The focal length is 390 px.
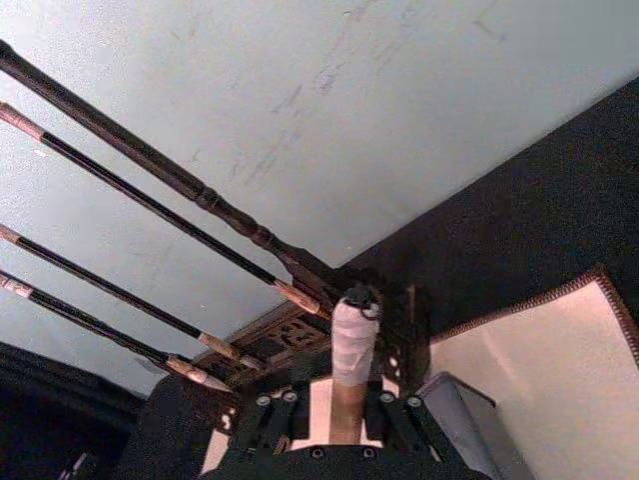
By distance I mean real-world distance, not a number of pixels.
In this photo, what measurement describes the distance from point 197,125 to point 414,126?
8.40 inches

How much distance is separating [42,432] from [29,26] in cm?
93.2

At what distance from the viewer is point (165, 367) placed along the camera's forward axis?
1.335 feet

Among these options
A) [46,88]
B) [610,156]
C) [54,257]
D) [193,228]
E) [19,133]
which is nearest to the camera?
[46,88]

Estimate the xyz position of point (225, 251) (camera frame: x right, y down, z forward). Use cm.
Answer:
(-5.8, 0.7, 24.8)

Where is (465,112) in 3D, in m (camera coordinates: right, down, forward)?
(0.129, -0.111, 0.340)

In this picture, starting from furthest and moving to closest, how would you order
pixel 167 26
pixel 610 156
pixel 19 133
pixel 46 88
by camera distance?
pixel 19 133 > pixel 167 26 > pixel 610 156 > pixel 46 88

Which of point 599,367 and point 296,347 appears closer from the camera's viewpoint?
point 599,367

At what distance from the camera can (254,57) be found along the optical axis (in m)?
0.335

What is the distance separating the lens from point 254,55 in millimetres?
333

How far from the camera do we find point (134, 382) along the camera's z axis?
979mm

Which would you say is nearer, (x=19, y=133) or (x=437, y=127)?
(x=437, y=127)

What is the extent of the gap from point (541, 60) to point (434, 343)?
0.234 m

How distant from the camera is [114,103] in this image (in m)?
0.391

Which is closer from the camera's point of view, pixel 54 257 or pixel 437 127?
pixel 54 257

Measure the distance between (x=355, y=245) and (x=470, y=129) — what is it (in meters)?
0.192

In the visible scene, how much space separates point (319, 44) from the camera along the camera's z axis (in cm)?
31.9

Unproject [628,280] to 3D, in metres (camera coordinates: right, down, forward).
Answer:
(0.176, 0.023, 0.220)

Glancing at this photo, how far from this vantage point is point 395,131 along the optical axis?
363mm

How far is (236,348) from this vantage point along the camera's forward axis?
35.4 centimetres

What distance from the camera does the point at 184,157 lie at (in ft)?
1.402

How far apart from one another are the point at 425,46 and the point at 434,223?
0.537ft

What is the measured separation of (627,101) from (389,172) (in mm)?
193
